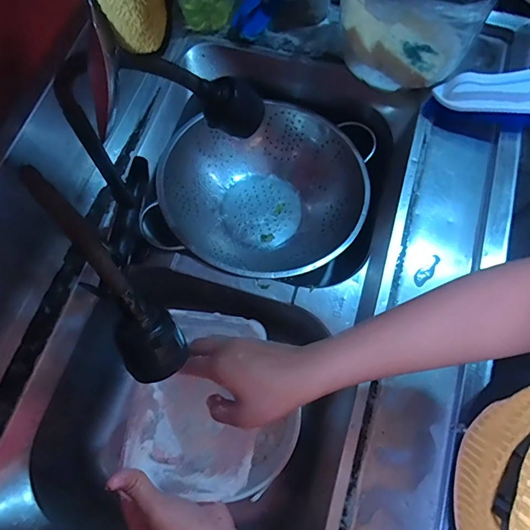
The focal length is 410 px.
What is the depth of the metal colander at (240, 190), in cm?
68.4
